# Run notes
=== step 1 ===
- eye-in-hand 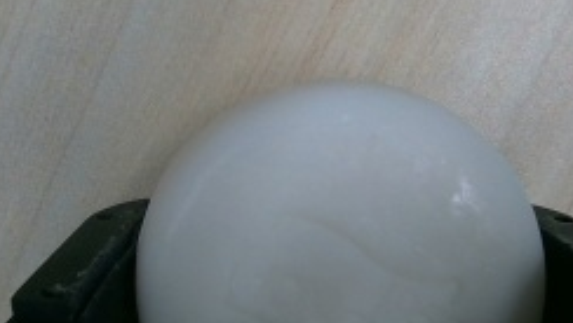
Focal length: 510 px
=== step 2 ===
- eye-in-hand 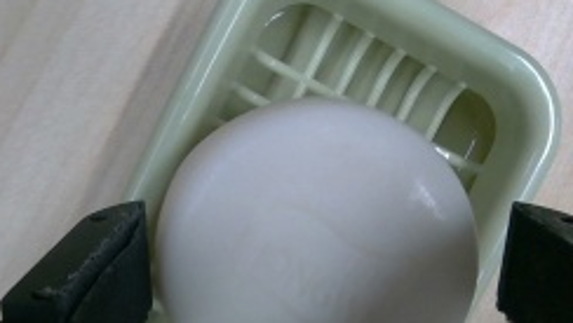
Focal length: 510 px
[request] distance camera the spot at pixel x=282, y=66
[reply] 138 millimeters.
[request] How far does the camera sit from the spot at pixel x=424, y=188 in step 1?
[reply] 71 millimeters.
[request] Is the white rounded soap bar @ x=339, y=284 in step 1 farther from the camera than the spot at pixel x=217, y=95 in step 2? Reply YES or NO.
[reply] NO.
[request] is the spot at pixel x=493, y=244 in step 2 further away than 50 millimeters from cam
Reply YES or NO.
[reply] YES.
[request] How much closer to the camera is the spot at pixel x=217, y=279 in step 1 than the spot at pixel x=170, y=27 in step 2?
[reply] 71 millimeters.
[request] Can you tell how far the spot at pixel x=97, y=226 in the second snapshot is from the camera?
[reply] 83 millimeters.
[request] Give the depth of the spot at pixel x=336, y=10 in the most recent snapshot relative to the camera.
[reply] 132 millimeters.
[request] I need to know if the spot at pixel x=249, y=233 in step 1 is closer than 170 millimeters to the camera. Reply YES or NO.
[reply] YES.
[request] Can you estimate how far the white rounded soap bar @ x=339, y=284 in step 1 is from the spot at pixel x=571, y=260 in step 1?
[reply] 37 millimeters.
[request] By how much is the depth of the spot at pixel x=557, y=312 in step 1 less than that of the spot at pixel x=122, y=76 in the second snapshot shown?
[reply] 62 millimeters.
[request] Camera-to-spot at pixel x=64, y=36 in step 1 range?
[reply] 104 millimeters.
